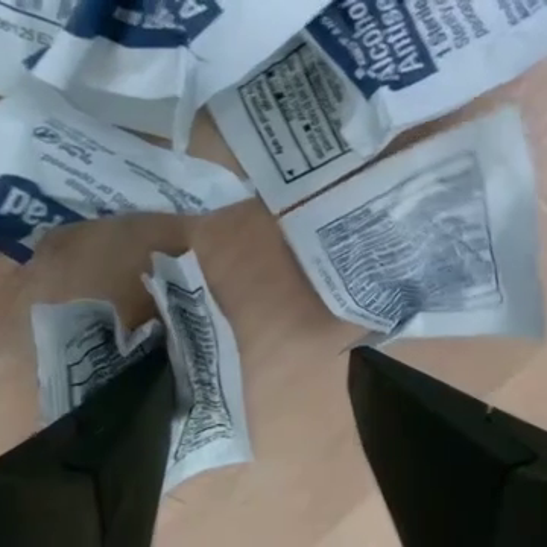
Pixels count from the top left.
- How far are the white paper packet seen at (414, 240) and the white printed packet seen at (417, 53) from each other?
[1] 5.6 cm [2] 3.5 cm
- 2
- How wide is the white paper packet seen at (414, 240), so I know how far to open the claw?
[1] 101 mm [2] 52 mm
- 2
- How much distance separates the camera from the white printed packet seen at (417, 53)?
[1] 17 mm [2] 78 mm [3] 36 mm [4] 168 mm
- 2
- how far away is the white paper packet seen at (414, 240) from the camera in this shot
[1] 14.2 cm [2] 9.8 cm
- 2
